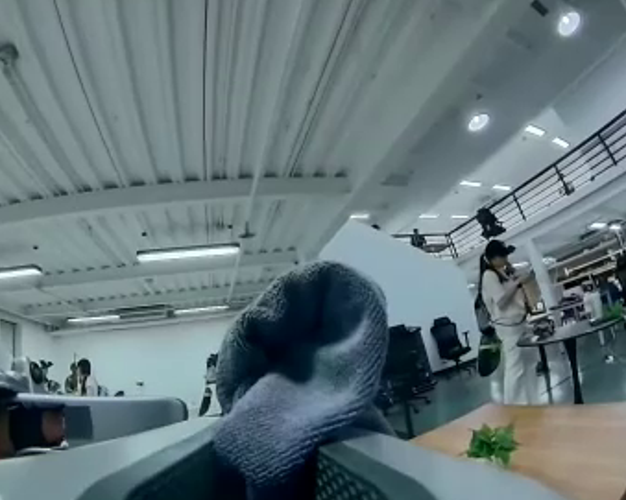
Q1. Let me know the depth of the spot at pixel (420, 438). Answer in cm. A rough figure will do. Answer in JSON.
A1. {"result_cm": 125}

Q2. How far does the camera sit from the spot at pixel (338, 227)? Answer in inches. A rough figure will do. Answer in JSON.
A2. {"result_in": 138}

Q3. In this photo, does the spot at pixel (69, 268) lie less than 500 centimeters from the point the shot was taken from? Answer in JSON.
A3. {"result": true}

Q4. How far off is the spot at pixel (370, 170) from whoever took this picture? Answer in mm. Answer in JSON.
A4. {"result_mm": 2492}

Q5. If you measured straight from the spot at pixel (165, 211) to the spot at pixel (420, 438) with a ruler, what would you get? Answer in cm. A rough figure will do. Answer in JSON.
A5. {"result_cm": 287}

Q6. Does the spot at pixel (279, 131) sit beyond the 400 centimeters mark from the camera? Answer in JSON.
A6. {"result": false}

